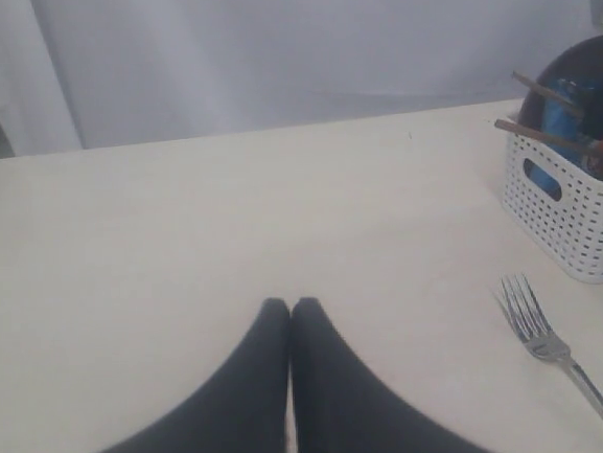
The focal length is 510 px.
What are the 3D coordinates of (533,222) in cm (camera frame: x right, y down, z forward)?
(19.8, -0.4, 44.5)

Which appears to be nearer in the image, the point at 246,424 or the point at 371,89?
the point at 246,424

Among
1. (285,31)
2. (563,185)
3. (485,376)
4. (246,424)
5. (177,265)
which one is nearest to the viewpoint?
(246,424)

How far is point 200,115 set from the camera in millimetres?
807

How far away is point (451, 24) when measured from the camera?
0.789 metres

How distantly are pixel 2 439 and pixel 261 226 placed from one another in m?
0.260

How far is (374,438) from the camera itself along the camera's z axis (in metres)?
0.062

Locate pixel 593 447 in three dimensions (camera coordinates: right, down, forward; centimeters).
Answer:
(16.0, 12.1, 29.1)

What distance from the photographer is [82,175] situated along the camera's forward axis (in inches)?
23.91

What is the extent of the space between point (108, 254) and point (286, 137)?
278 mm

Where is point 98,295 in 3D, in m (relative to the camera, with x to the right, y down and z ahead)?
(-0.168, 0.057, 0.430)

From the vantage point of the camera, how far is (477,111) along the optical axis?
0.682 meters

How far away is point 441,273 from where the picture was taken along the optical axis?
1.375ft

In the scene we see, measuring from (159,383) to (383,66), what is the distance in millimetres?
627

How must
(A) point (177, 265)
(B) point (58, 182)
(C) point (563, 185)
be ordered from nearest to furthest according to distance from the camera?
(C) point (563, 185) → (A) point (177, 265) → (B) point (58, 182)

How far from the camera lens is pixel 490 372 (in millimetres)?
338

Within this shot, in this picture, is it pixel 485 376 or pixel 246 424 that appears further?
pixel 485 376

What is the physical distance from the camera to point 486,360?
13.62 inches

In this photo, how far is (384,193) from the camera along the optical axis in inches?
20.84

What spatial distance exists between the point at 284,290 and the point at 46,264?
0.227 metres

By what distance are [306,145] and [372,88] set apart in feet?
0.842

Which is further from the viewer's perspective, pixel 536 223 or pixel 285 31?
pixel 285 31

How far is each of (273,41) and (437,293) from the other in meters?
0.517
